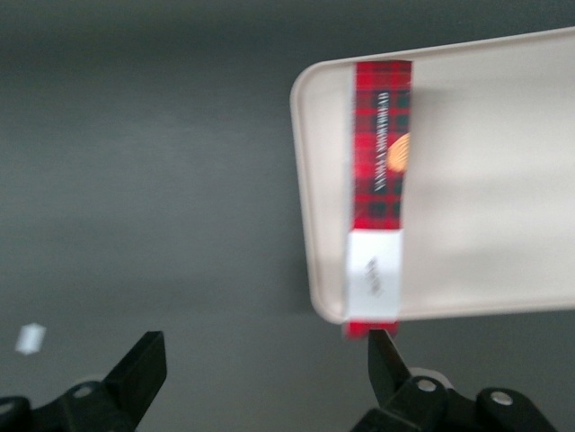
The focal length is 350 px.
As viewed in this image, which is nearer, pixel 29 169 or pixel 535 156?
pixel 535 156

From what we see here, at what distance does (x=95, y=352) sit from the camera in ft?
1.384

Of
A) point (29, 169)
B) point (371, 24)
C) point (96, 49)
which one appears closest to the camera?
point (371, 24)

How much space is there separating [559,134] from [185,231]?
0.387 metres

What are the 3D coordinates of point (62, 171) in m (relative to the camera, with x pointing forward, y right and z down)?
(0.379, -0.250, -0.054)

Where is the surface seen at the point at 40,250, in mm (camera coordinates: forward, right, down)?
(400, -288, 35)

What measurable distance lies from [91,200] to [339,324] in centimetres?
30.8

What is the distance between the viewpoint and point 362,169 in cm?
24.8

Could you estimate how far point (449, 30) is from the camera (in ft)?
1.056

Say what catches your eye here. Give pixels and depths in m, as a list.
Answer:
- red cookie box (379,153): 0.245 m
- tray (503,180): 0.343 m

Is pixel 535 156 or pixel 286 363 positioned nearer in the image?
pixel 535 156

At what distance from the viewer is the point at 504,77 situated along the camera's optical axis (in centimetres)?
32.5

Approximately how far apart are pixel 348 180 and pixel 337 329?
0.548 ft

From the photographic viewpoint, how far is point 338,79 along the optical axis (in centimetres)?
33.8

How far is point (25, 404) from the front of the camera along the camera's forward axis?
0.325 feet

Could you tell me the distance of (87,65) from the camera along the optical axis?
14.00 inches

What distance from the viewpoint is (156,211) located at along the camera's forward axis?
38.0 cm
